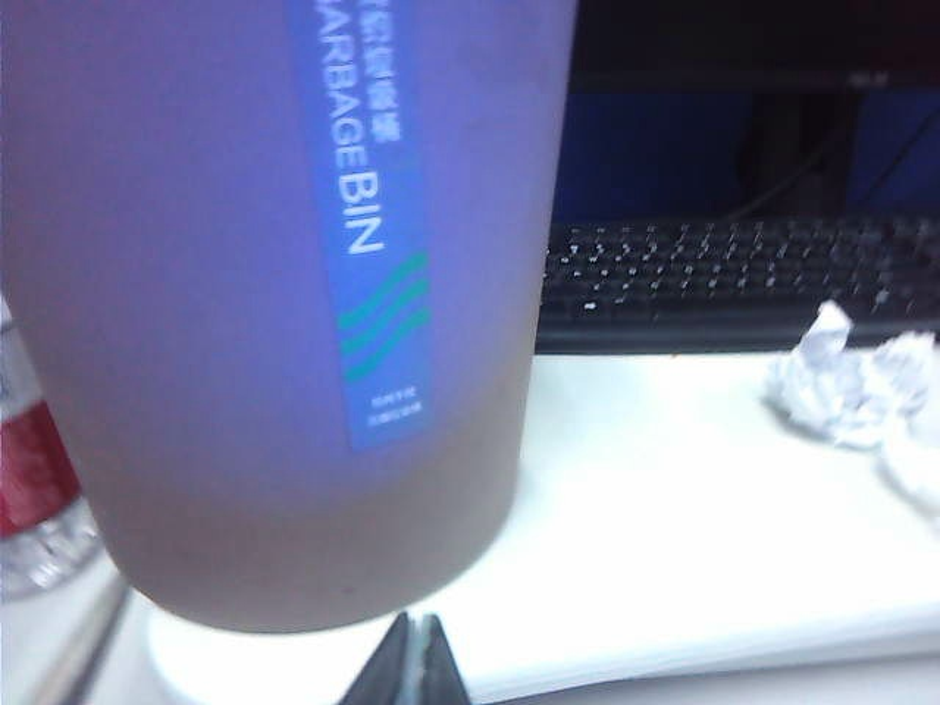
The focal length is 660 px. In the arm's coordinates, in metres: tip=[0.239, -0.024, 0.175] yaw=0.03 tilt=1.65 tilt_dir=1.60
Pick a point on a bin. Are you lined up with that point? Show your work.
Bin: pixel (266, 294)
Spot straight below the gripper: below the picture
Gap right in the picture ≈ -0.042 m
Gap up in the picture ≈ 0.075 m
Picture right, in the arm's axes = (cos(yaw), sin(yaw)) = (cos(0.03), sin(0.03)) = (1.000, 0.030)
Picture up, in the arm's axes = (-sin(yaw), cos(yaw)) = (-0.030, 1.000)
Move = gap right × picture right + gap up × picture up = -0.042 × (1.000, 0.030) + 0.075 × (-0.030, 1.000) = (-0.044, 0.074) m
New position = tip + move = (0.239, -0.024) + (-0.044, 0.074) = (0.195, 0.050) m
Length of the move = √((-0.044)² + 0.074²) = 0.086 m
Lined up (within 0.02 m)? 0.086 ≥ 0.02, so no
